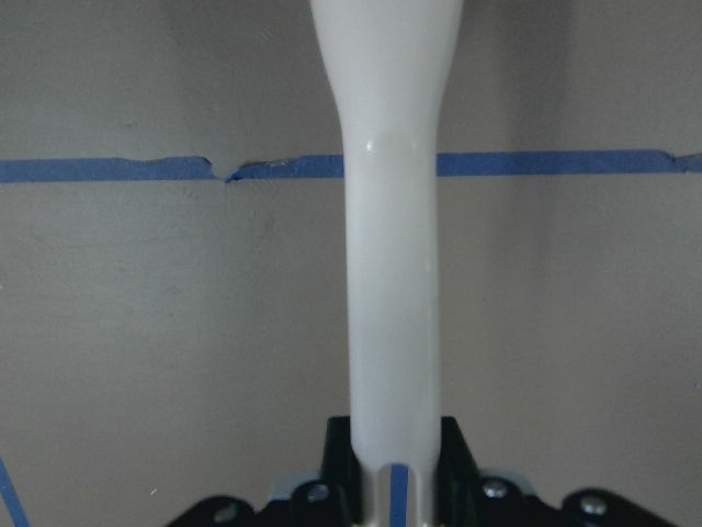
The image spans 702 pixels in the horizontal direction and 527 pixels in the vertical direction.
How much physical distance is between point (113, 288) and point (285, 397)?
0.334 feet

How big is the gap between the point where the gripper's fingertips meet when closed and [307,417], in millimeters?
122

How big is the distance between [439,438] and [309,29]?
0.495ft

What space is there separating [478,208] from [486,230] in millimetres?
11

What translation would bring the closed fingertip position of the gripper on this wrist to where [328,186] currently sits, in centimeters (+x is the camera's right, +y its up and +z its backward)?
(-2.3, 9.2, -5.7)

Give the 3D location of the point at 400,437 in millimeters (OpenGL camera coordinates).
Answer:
(13, -46, -135)

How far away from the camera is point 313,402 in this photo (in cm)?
26.9

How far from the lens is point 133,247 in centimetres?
23.3

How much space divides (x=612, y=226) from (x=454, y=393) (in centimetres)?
11.1

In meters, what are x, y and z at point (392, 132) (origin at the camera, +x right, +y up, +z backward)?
(0.010, 0.035, -0.133)

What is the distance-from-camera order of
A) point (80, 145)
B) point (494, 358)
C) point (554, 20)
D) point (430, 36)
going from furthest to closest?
point (494, 358), point (80, 145), point (554, 20), point (430, 36)

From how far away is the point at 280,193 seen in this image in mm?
220

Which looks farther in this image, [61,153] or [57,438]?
[57,438]

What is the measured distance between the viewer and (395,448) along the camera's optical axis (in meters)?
0.14

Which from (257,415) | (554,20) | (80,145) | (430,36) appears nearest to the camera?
(430,36)

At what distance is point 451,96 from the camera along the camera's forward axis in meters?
0.20

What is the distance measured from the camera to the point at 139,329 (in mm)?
253

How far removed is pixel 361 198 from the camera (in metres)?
0.14

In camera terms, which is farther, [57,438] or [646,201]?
[57,438]

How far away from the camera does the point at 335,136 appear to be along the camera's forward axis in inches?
8.19

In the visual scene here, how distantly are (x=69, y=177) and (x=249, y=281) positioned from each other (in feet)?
0.29

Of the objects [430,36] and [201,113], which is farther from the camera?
[201,113]

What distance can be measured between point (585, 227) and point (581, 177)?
0.076ft

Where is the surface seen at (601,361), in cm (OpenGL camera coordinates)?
(12.3, -4.8, -25.2)

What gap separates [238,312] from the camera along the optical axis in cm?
24.7

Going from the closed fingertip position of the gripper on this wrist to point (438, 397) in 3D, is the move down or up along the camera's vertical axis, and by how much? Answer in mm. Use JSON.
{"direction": "up", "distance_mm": 21}

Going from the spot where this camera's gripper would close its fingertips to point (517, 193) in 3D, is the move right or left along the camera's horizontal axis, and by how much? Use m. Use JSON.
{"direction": "right", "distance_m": 0.057}
